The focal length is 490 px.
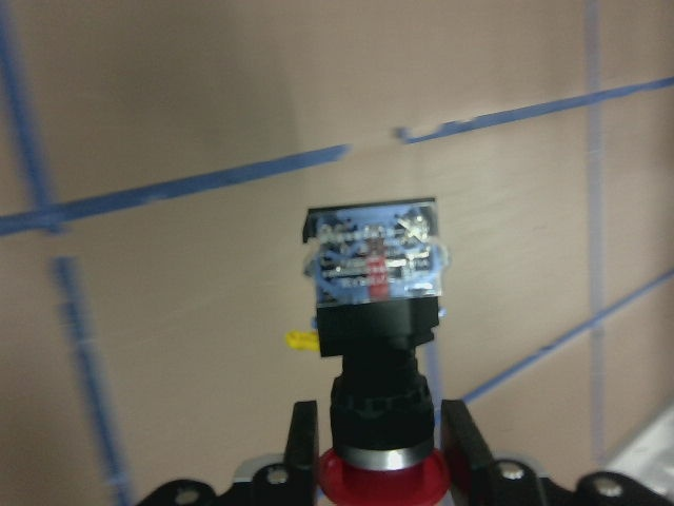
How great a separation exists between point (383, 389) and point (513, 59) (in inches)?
15.29

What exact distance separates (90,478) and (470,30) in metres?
0.408

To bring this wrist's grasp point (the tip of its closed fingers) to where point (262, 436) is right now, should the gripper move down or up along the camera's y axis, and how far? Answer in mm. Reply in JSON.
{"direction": "down", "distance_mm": 65}

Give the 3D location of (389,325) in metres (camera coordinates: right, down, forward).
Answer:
(0.012, 0.017, 0.117)

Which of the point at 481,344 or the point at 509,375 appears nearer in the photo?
the point at 481,344

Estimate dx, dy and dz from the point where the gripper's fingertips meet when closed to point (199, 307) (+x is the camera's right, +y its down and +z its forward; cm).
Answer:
(-9.7, -2.6, 13.5)

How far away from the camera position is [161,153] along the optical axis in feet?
0.898

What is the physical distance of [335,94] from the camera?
33.0cm

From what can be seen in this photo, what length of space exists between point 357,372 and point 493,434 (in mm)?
398

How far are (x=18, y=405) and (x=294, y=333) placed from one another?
197 millimetres

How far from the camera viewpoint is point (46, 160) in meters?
0.244

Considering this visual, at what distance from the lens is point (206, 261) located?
0.967 feet

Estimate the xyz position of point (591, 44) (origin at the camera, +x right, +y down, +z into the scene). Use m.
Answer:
(0.249, -0.208, 0.482)

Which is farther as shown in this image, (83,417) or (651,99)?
(651,99)

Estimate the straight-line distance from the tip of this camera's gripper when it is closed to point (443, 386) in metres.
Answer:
0.280

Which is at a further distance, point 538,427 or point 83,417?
point 538,427

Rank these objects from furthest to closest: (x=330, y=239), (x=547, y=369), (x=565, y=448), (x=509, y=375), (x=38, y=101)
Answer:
(x=565, y=448) → (x=547, y=369) → (x=509, y=375) → (x=38, y=101) → (x=330, y=239)

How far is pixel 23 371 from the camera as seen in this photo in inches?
9.78

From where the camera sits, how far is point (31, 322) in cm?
24.8

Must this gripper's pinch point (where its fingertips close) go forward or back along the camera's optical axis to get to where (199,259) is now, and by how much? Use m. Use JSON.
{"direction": "forward", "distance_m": 0.132}

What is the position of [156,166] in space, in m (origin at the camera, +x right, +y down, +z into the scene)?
(-0.103, -0.050, 0.273)

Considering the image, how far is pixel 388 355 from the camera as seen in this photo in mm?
121

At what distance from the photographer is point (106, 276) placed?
0.265 metres

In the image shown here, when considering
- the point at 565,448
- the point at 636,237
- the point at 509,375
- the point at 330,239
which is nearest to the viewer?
the point at 330,239

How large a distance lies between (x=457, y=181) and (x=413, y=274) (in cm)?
30.5

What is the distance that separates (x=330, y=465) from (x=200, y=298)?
0.182m

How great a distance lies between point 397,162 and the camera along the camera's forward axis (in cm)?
36.7
